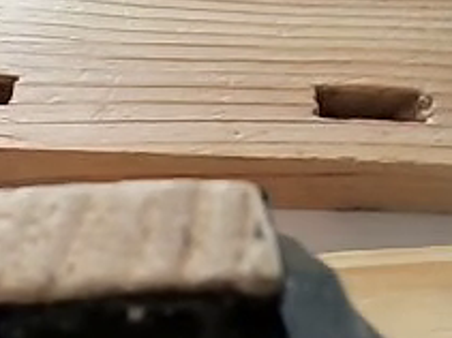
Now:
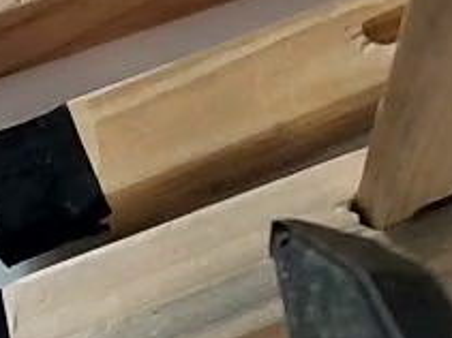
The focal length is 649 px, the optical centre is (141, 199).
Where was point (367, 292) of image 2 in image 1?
on the gripper
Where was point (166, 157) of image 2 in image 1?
out of view
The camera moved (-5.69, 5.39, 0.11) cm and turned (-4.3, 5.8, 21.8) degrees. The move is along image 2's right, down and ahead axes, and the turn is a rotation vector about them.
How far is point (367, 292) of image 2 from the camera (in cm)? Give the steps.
Same point in image 1: it moves with the camera, so can't triangulate
Depth ~ 7.0 cm
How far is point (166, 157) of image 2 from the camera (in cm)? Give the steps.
Same point in image 1: out of view, so can't triangulate
Depth ~ 15.8 cm
